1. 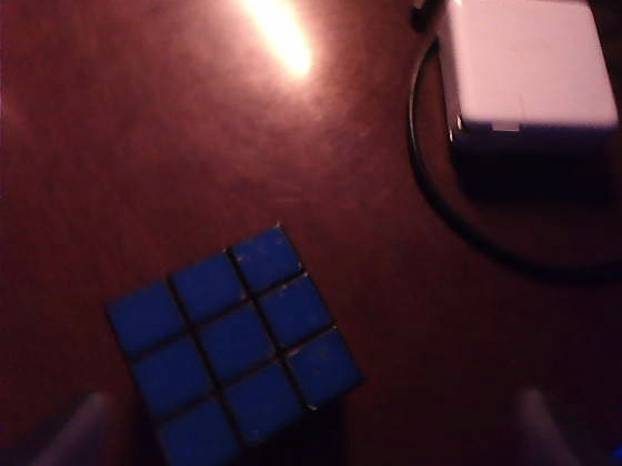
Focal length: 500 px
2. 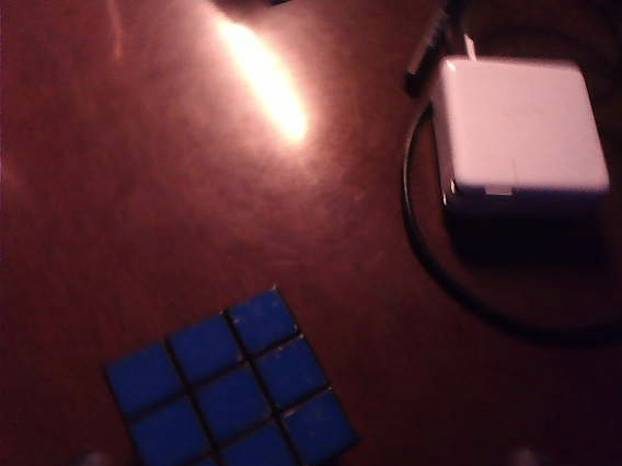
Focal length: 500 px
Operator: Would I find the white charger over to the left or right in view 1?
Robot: right
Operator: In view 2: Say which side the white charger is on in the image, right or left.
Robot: right
